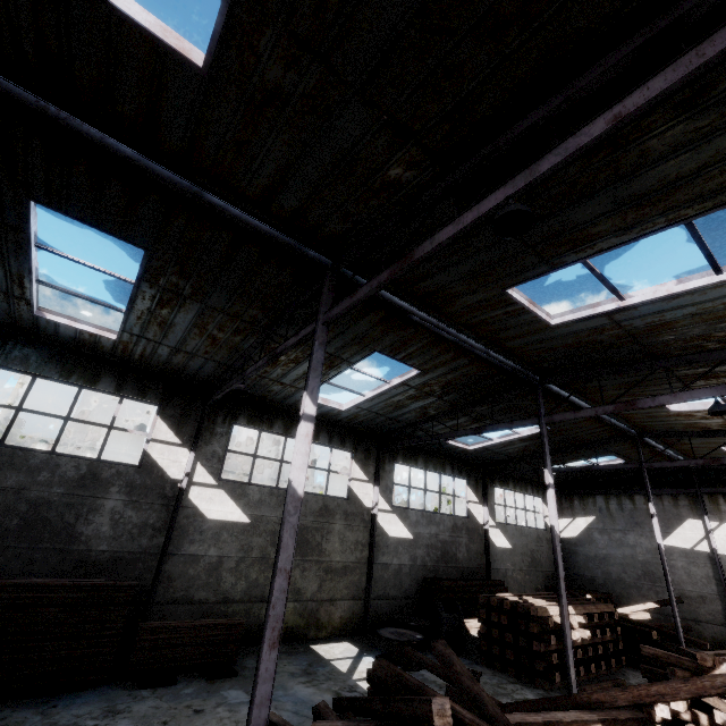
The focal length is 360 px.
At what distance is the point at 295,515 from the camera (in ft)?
18.4

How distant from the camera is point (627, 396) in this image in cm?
1208

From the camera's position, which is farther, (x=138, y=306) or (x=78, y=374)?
(x=78, y=374)

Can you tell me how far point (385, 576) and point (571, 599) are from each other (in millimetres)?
7377

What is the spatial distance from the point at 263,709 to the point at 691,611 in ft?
78.5

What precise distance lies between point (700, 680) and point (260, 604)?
11.4 m

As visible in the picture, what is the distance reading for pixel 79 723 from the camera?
6.73 meters

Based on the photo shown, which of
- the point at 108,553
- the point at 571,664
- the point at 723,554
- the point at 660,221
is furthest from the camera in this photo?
the point at 723,554

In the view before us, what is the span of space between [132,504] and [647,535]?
25.7 metres

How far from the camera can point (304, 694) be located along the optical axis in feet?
28.8

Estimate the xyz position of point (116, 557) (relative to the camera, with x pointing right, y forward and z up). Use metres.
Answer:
(-7.03, 10.34, -5.54)

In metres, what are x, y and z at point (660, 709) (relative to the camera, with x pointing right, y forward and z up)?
(6.51, 7.94, -7.58)

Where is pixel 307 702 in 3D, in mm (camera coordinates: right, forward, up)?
(-1272, 8391, -7853)

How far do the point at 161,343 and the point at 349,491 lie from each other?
9.52 meters

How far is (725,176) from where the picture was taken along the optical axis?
4.54 m

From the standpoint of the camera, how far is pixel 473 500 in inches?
797

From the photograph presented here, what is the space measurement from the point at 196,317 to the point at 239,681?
928cm

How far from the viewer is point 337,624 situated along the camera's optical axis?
1367 centimetres

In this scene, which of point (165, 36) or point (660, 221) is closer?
point (165, 36)

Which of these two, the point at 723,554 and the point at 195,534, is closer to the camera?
the point at 195,534

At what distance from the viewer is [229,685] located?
8.83 metres

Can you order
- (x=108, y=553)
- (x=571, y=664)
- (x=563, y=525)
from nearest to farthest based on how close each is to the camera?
1. (x=571, y=664)
2. (x=108, y=553)
3. (x=563, y=525)

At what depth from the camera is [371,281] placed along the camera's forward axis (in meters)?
5.93
